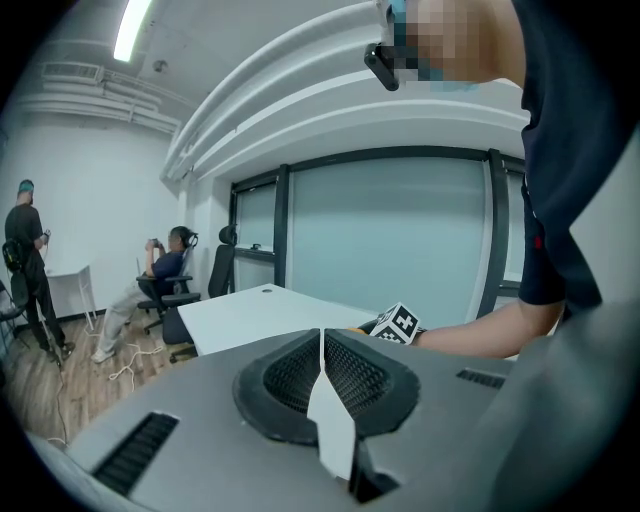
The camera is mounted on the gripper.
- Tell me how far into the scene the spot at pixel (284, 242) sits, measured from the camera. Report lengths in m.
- 1.444m
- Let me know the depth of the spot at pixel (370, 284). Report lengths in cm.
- 113.0cm
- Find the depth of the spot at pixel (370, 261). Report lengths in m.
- 1.117m
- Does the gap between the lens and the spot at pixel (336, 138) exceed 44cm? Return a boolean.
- true
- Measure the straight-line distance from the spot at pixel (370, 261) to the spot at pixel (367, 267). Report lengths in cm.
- 5.3cm
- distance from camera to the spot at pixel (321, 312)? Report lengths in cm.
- 71.1cm
